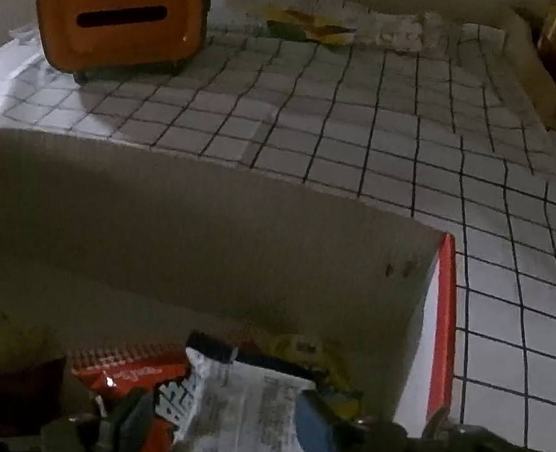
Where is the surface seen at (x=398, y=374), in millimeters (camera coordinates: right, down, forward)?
(60, 70, 214)

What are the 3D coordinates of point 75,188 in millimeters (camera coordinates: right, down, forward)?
(-111, -23, 241)

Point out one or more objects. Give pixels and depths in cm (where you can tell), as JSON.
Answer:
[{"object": "white snack packet", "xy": [253, 415]}, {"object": "checked tablecloth", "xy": [360, 130], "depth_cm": 46.6}, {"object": "yellow packet", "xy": [317, 358]}, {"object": "orange tissue holder", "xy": [121, 17], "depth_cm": 46.5}]

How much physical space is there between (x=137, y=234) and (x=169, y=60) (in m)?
0.328

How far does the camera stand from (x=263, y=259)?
236 mm

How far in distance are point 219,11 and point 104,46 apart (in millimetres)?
237

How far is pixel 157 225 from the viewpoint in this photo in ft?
0.794

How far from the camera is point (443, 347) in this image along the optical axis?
15.4 centimetres

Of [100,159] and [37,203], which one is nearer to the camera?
[100,159]

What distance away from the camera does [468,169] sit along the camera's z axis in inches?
17.29

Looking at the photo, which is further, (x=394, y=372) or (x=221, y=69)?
(x=221, y=69)

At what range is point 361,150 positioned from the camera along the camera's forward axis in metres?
0.439

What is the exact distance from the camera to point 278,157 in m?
0.419

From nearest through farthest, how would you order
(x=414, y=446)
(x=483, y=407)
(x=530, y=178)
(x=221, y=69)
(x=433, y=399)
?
(x=414, y=446) < (x=433, y=399) < (x=483, y=407) < (x=530, y=178) < (x=221, y=69)

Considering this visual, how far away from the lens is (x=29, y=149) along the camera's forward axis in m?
0.233

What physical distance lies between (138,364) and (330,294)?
102mm

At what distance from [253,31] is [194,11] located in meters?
0.178

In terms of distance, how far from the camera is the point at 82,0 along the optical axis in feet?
1.439
